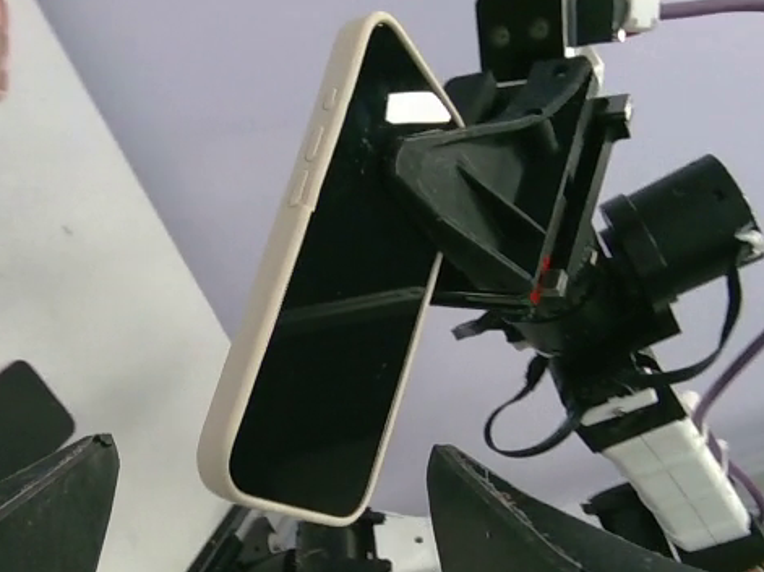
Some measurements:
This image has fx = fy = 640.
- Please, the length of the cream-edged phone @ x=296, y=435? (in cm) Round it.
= 14
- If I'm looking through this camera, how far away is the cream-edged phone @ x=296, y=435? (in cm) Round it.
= 18
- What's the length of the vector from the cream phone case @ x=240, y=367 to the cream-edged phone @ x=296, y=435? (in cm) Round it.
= 3
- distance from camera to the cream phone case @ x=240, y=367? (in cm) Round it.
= 17
